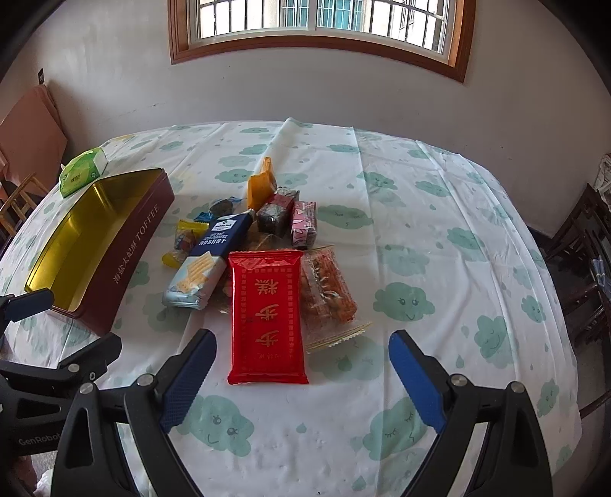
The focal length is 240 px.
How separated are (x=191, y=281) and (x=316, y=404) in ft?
0.471

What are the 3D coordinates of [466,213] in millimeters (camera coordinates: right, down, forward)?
(280, -87, 319)

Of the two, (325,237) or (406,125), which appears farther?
(406,125)

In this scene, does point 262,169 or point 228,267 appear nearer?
point 228,267

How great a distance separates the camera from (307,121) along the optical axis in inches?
41.45

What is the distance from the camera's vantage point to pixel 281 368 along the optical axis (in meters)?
0.161

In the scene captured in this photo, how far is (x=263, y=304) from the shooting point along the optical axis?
6.88 inches

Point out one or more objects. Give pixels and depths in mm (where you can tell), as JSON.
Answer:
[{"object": "clear-wrapped snack", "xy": [328, 294]}, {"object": "red packet", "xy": [269, 317], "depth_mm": 172}]

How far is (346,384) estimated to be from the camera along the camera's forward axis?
169mm

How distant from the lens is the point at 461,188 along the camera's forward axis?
14.57 inches

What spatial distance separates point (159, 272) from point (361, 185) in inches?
11.83

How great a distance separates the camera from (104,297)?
6.82 inches

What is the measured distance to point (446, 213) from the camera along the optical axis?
312 mm

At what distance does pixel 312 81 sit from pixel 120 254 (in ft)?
3.733

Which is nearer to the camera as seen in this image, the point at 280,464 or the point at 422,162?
the point at 280,464

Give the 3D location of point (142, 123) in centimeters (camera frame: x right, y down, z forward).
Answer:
(-106.6, -94.6, 109.6)

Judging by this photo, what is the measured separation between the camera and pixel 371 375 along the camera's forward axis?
172 mm

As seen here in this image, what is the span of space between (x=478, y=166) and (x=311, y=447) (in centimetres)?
70.3
